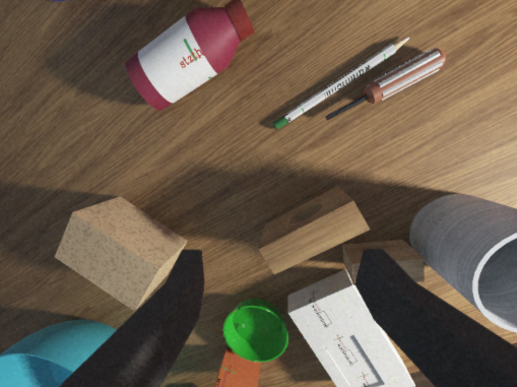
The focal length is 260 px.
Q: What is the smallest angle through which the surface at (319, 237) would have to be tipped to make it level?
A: 0°
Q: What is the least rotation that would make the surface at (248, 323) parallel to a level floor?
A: 0°
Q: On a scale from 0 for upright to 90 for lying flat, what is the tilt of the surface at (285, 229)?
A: 0°
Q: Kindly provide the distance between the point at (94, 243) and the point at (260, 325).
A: 21.2 cm
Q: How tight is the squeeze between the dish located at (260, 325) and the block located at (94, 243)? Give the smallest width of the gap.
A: 8.8 cm
